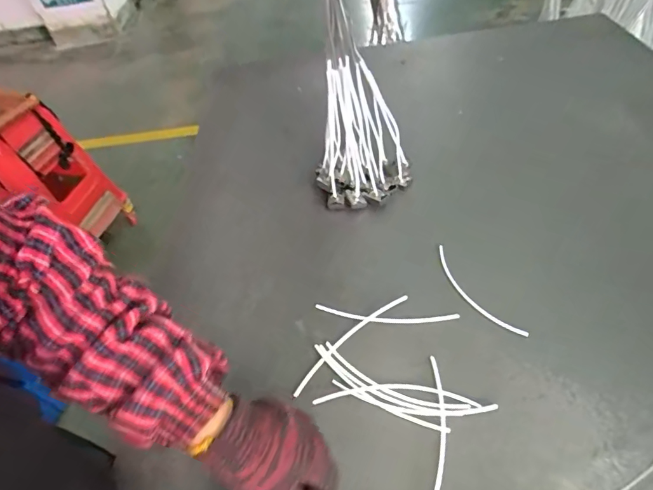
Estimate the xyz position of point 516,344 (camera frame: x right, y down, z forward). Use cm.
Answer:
(23.1, 12.1, 49.6)

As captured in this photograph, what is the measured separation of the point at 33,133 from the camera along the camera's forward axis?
168.8cm

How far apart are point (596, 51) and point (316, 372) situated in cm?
111.5

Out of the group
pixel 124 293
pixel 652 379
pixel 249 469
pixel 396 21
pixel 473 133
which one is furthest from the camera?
pixel 396 21

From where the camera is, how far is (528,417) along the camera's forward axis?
43.2 cm

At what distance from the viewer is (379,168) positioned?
73.2 centimetres

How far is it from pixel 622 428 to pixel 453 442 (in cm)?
17.5

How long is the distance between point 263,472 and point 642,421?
0.388m

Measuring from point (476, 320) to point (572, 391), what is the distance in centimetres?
13.4

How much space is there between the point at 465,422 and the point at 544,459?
8.3 cm

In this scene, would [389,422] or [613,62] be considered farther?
[613,62]

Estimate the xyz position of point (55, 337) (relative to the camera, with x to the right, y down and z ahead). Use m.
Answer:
(-0.190, 0.067, 0.321)

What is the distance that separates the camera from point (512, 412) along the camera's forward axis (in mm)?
437

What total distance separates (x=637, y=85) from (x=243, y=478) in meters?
1.163

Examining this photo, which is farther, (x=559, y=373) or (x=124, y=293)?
(x=559, y=373)

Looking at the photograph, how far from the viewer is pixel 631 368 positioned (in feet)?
1.500

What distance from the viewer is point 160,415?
12.65 inches

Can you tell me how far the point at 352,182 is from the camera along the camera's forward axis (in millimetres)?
746

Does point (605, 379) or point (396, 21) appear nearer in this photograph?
point (605, 379)

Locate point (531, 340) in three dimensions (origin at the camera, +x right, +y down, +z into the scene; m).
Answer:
(0.249, 0.116, 0.496)

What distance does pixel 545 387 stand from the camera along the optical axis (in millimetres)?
452

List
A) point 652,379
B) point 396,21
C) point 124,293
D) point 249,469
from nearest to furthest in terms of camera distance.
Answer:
1. point 249,469
2. point 124,293
3. point 652,379
4. point 396,21

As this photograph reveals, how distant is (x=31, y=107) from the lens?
1.667 metres
